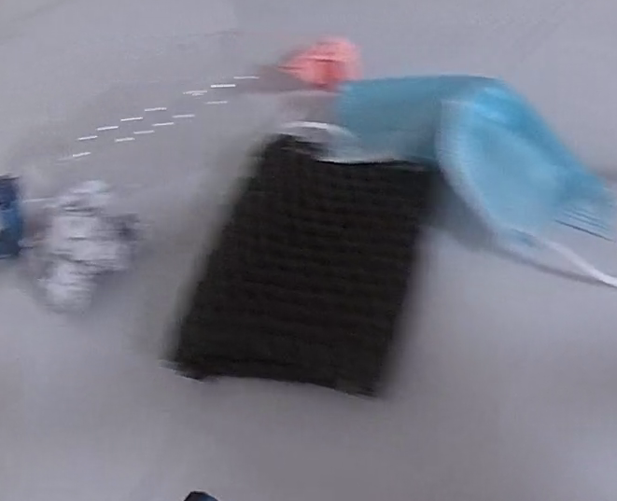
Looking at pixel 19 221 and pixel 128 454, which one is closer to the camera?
pixel 128 454

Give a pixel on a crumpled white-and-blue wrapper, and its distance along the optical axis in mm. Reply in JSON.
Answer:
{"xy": [77, 242], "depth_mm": 261}

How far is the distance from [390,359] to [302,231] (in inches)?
2.98

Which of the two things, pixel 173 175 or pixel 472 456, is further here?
pixel 173 175

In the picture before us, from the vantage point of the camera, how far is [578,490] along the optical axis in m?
0.19

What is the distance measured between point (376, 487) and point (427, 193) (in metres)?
0.14

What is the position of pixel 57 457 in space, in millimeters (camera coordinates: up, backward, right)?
(-90, -244, -125)

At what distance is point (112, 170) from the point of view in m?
0.35

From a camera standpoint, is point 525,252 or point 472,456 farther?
point 525,252

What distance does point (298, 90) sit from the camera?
35.6 centimetres

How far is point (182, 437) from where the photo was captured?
0.777 ft

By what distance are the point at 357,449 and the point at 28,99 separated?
40.4cm

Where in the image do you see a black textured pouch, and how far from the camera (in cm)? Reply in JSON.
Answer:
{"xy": [311, 265], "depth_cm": 25.6}

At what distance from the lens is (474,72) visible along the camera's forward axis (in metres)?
0.34

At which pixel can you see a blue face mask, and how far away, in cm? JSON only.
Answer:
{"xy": [507, 162], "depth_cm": 25.1}

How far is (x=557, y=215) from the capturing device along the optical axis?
0.26m

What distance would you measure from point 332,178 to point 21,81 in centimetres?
35.6

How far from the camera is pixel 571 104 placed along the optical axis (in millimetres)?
311

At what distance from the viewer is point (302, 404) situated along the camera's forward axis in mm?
233

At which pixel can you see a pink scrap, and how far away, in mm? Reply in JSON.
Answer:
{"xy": [325, 62], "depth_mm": 334}

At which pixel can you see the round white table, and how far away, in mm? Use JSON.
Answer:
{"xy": [423, 452], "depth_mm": 211}

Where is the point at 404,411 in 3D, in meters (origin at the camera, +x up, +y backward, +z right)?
(-0.065, -0.222, 0.038)
